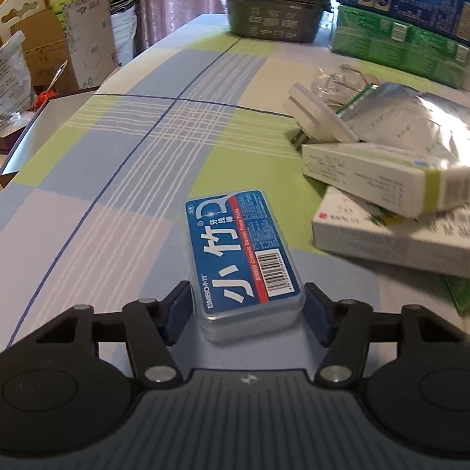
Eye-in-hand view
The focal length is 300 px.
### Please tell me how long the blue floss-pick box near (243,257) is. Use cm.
8.2 centimeters.

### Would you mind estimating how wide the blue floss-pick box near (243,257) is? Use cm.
4.9 centimeters.

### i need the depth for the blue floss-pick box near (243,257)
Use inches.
5.8 inches.

